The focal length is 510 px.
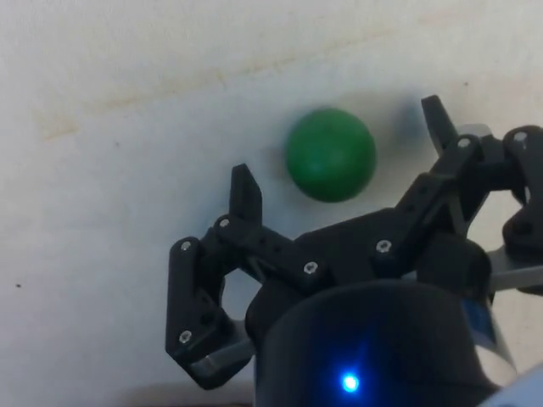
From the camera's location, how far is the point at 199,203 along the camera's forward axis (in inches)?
10.81

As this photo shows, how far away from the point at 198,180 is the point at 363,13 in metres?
0.113

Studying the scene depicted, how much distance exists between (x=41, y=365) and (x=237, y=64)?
0.251 m

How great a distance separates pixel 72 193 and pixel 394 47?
17.7 centimetres

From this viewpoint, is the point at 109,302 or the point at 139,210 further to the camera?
the point at 109,302

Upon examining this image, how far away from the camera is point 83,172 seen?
26.6 centimetres

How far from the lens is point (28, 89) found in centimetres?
24.2

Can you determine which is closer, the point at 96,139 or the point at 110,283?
the point at 96,139

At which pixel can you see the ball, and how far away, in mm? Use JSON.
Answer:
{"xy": [330, 154], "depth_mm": 217}

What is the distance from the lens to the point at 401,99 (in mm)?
239

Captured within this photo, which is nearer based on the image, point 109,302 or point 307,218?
point 307,218

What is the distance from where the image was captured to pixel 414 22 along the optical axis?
0.721ft

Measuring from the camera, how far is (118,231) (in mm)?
287

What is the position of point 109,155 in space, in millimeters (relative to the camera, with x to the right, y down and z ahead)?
(-82, -29, 260)

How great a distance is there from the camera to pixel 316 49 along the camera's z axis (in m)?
0.227

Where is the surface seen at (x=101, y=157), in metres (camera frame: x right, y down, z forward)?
(-0.086, -0.028, 0.261)

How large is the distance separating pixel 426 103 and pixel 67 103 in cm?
16.6

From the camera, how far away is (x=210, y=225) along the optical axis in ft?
0.925
